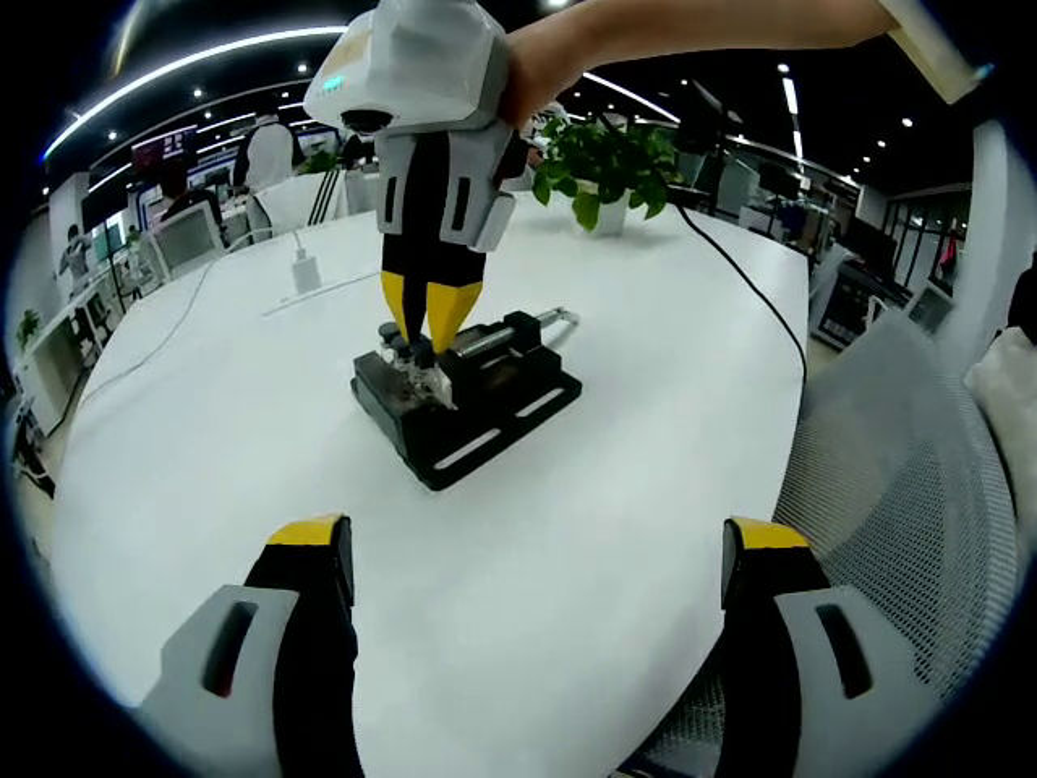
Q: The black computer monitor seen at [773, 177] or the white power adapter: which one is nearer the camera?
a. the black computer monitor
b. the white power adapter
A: b.
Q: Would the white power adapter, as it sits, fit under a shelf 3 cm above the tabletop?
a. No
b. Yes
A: a.
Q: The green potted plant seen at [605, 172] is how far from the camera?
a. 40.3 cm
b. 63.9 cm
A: b.
